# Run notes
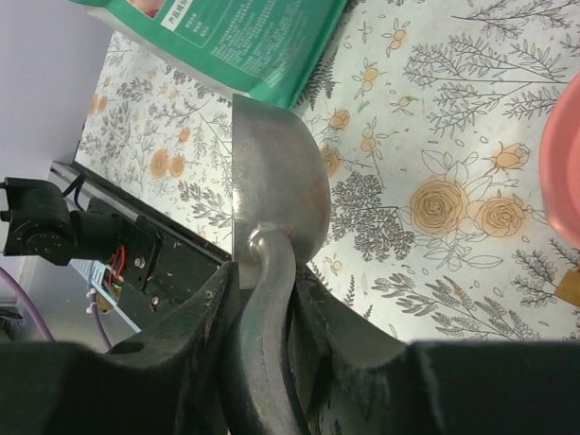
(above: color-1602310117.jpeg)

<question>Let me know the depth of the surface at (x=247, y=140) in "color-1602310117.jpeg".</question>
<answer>153 millimetres</answer>
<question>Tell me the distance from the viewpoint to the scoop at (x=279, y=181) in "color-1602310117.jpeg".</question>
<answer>152 millimetres</answer>
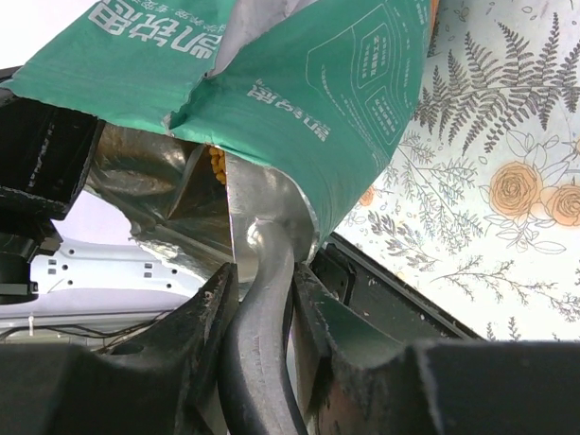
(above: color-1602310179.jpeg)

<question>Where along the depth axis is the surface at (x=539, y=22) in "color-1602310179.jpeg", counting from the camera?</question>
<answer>295 millimetres</answer>
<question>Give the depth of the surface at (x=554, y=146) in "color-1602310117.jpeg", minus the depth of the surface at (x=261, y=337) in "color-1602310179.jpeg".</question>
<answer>120 millimetres</answer>
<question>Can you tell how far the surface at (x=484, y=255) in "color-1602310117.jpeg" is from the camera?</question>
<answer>273 millimetres</answer>
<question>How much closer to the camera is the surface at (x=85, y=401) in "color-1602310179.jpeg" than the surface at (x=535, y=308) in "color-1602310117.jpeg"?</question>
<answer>217 millimetres</answer>
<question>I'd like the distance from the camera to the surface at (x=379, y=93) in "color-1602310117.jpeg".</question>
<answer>340 millimetres</answer>
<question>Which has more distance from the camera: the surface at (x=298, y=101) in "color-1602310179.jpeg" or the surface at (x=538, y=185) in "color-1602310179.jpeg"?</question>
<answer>The surface at (x=538, y=185) in "color-1602310179.jpeg"</answer>
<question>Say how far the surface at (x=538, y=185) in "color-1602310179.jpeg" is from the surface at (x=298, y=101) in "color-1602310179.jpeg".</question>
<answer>209 millimetres</answer>
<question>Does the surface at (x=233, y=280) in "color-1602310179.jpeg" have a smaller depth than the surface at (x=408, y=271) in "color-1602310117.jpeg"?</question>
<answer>Yep</answer>
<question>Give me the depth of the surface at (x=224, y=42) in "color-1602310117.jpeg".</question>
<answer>311 millimetres</answer>
